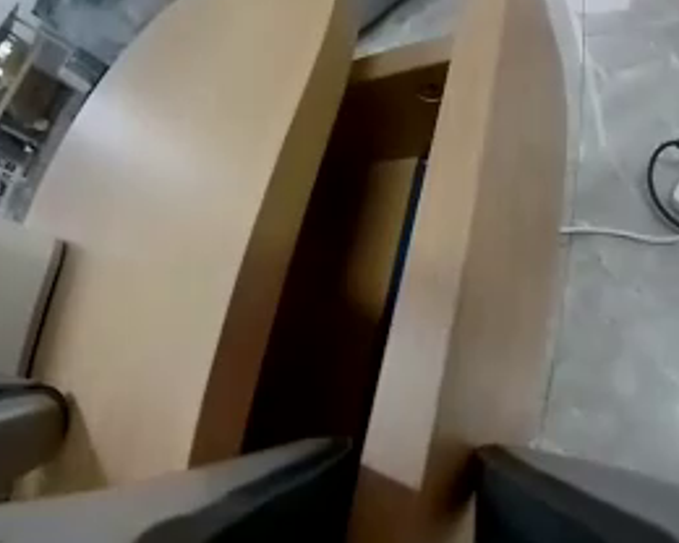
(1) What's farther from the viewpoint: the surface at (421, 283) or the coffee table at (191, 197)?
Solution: coffee table at (191, 197)
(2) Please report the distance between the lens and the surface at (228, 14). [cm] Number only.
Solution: 17.8
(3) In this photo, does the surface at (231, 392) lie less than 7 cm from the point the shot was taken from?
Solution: Nope.
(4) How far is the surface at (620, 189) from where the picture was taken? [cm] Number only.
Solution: 43.7
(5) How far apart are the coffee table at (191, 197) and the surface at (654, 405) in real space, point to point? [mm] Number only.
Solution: 483
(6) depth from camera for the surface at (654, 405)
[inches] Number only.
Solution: 13.6
